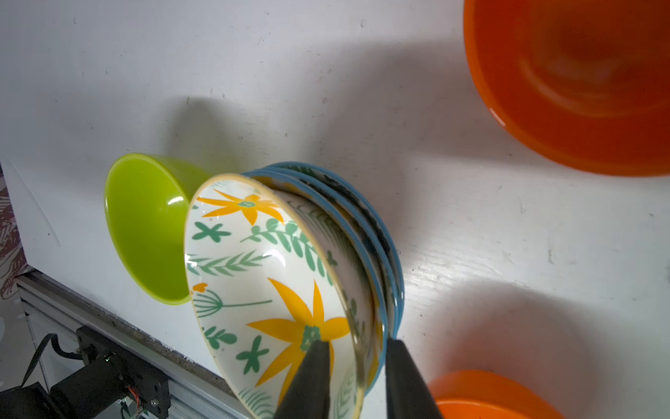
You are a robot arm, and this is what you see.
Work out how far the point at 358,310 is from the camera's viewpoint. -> The depth is 0.094 metres.
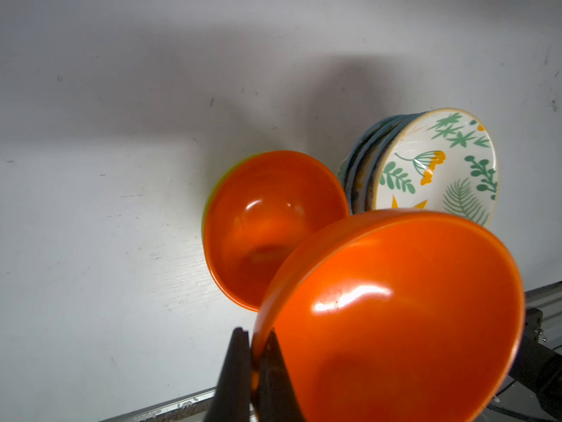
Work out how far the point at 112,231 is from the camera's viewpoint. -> The depth is 0.194 metres.
